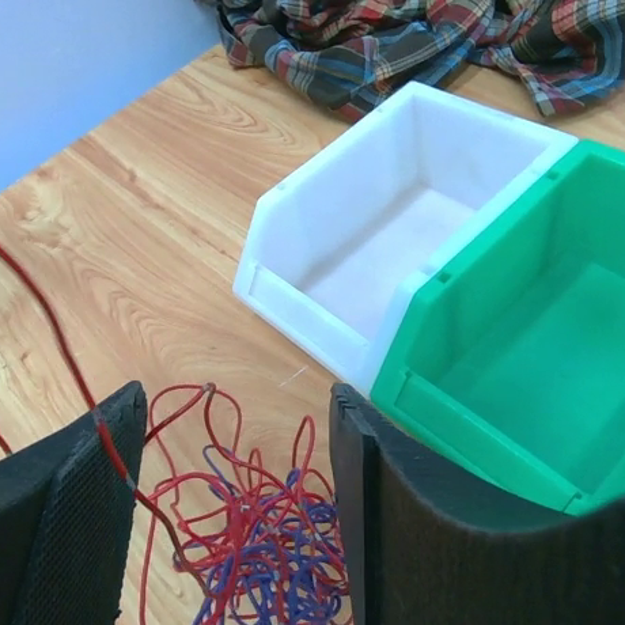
Relative position in the image: is the white bin at column 381, row 207 right or left of the green plastic bin at column 582, row 326?
A: left
B: right
Answer: A
For reaching the green plastic bin at column 582, row 326, does the white bin at column 381, row 207 go up or down in the picture?
A: up
B: down
Answer: B
